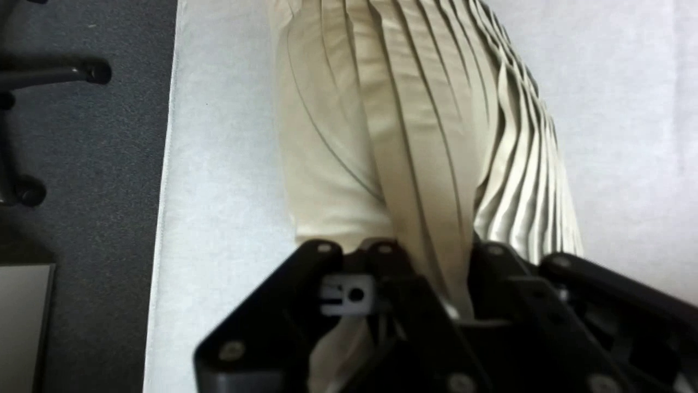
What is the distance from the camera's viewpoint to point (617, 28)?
439 mm

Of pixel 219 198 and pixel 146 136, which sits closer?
pixel 219 198

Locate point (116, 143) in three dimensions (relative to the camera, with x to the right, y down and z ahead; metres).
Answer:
(-0.605, -0.137, 1.028)

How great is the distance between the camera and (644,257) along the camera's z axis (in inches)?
16.25

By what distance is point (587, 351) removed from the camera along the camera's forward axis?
0.077 meters

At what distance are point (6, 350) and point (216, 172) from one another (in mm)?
869

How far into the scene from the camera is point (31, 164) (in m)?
1.085

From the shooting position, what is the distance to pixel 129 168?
101.1cm

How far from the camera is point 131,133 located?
1021 mm

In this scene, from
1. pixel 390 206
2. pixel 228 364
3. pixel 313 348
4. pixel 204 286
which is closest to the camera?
pixel 228 364

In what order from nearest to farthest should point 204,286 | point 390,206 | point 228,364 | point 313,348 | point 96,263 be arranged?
point 228,364, point 313,348, point 390,206, point 204,286, point 96,263

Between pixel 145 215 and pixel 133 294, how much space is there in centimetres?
19.3

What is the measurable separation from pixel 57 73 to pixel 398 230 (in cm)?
117.7

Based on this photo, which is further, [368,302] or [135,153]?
[135,153]

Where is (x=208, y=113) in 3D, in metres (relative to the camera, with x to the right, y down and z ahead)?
(-0.162, -0.094, 0.452)

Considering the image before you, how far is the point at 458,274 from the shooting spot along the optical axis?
0.459 ft

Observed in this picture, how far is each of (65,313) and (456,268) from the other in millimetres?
1185

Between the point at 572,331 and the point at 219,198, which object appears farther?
the point at 219,198

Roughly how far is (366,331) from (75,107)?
4.072 feet

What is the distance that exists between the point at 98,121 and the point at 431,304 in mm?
1196

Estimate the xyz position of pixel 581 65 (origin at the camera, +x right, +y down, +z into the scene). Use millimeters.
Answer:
(254, -146, 445)

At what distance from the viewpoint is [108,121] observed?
104.3cm

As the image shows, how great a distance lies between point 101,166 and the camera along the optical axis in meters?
1.031
